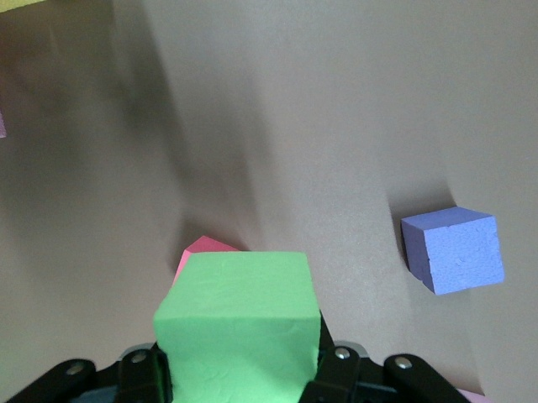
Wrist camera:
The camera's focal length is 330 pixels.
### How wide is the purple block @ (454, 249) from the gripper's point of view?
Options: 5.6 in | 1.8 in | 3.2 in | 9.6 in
3.2 in

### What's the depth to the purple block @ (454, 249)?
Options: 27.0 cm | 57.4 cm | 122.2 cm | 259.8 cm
27.0 cm

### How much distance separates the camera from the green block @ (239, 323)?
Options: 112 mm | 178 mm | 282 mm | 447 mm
112 mm

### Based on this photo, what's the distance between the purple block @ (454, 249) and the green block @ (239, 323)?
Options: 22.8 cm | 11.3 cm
22.8 cm

